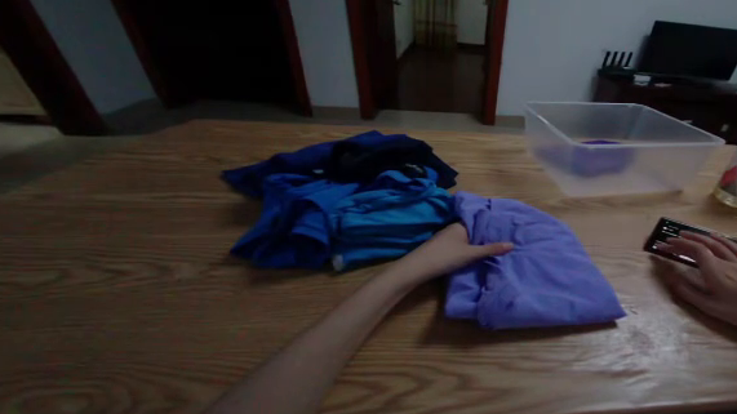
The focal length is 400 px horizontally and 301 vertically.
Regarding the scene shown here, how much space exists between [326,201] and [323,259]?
0.088 meters

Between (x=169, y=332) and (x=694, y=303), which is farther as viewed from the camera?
(x=169, y=332)

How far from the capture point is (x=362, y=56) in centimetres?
276.3

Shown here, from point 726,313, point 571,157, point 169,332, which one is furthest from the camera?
point 571,157

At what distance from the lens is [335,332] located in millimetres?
380

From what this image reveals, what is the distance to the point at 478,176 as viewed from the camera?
2.320 ft

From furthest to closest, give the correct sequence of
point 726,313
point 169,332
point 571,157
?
point 571,157 > point 169,332 > point 726,313

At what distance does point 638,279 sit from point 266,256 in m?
0.443

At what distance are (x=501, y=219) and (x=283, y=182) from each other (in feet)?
0.953

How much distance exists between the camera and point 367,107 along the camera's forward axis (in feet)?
9.849

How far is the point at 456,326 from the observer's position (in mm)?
415

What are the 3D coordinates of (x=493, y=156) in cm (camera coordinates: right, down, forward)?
(23.9, -13.5, 78.0)

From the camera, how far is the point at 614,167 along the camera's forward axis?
2.295ft

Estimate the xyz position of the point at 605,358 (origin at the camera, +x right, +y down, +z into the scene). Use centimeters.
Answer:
(21.9, 20.1, 34.5)

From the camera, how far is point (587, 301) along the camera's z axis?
0.381 metres

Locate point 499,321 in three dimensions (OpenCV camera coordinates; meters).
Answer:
(0.119, 0.147, 0.374)

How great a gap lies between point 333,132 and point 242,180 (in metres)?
0.289

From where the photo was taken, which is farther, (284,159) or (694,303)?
(284,159)

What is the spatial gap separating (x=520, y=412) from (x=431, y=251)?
0.701 ft

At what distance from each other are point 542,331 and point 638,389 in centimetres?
11.1

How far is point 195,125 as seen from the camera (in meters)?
1.089

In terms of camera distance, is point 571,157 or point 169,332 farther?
point 571,157

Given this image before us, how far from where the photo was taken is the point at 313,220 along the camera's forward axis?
508 millimetres
